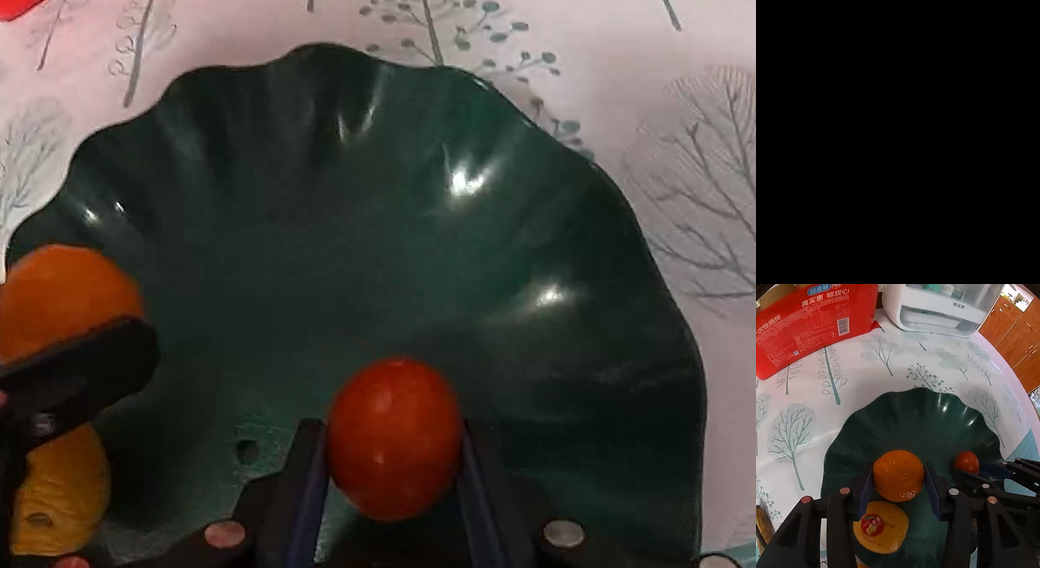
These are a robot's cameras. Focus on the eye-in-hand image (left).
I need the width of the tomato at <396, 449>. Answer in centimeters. Roughly 3.0 cm
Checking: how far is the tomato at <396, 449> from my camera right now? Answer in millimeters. Roughly 105 mm
